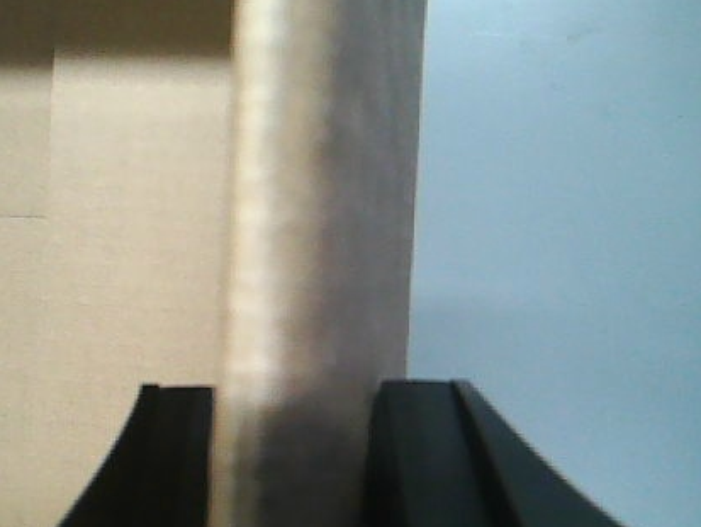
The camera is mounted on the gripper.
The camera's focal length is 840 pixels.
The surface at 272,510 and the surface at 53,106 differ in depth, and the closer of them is the surface at 272,510.
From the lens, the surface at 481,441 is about 9.5 centimetres away.
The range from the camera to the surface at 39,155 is 33.4 centimetres.
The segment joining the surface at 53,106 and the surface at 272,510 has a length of 28.5 centimetres.
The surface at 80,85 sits 32.5 centimetres from the camera.
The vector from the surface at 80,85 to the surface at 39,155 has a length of 3.4 centimetres.
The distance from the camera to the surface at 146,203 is 31.4 centimetres.
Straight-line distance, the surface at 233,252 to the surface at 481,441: 3.4 centimetres.
